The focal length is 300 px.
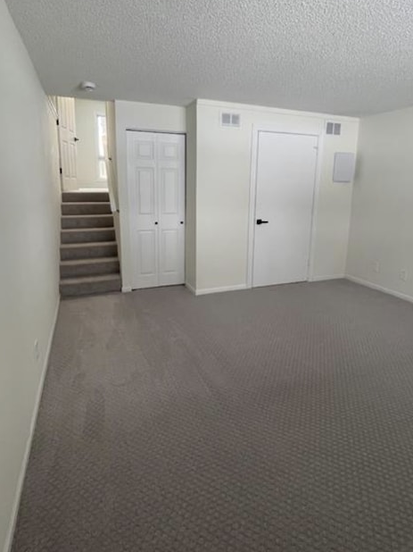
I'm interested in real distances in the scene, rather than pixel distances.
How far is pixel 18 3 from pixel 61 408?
7.79 ft

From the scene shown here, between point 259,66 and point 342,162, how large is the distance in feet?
8.04

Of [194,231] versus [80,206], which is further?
[80,206]

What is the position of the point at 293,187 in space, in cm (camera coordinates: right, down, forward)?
(121, -127, 407)

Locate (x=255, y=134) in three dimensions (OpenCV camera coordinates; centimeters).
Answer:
(63, -183, 364)

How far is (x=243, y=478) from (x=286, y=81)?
3027 mm

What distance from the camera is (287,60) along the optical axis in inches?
83.7

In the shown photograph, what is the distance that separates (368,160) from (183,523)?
4.46 m

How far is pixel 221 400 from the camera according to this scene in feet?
6.98

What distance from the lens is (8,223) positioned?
1.45 meters

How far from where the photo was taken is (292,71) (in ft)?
7.68

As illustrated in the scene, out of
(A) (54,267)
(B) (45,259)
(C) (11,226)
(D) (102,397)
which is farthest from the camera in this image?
(A) (54,267)

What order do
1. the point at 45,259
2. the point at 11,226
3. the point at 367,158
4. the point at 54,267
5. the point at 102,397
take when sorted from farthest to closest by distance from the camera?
the point at 367,158, the point at 54,267, the point at 45,259, the point at 102,397, the point at 11,226

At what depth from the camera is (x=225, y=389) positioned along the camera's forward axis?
2235 millimetres

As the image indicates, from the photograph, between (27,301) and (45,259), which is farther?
(45,259)

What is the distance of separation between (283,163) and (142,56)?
2366 mm

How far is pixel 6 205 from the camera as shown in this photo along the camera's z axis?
1.42m

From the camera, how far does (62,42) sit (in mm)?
1878

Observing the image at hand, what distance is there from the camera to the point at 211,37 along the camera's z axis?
69.9 inches

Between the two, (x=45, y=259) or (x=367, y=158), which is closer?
(x=45, y=259)

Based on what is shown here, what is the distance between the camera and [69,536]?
1.36m

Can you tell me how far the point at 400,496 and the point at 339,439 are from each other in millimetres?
345

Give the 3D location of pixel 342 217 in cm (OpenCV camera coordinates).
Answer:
(207, -92, 449)
